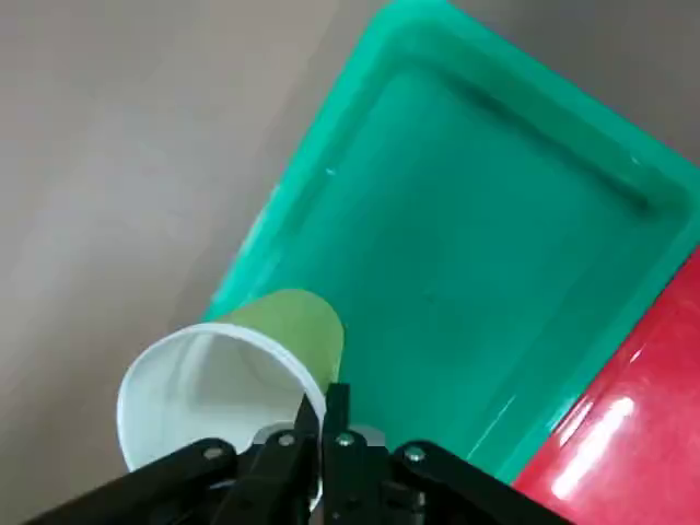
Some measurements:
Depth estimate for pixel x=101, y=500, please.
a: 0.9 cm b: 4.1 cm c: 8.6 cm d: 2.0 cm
c
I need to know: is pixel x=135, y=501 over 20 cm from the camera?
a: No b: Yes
a
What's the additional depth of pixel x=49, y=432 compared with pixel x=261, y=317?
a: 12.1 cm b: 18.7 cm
b
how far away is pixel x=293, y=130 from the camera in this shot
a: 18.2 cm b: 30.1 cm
b
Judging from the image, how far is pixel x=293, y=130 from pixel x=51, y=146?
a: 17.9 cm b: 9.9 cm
a
